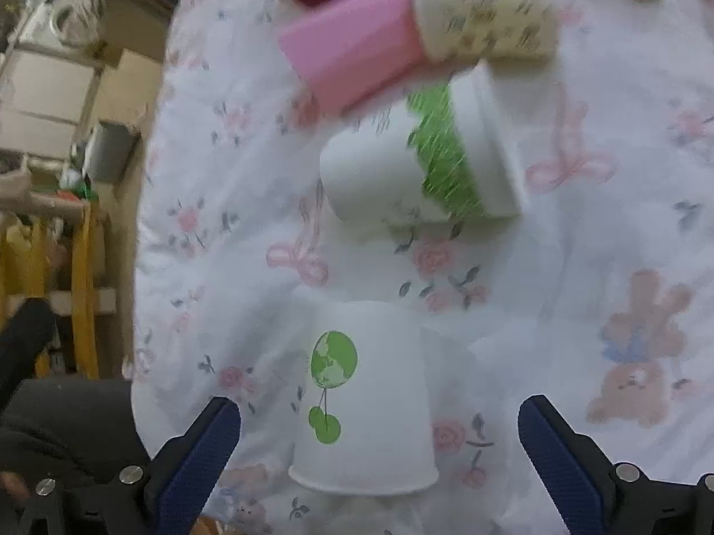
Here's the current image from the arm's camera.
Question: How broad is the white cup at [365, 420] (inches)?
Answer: Approx. 2.1 in.

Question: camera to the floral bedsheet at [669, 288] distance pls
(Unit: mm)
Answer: Approx. 132 mm.

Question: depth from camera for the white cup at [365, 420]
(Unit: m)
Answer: Approx. 0.134 m.

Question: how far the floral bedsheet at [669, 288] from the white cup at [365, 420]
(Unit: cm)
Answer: Approx. 15.9 cm.

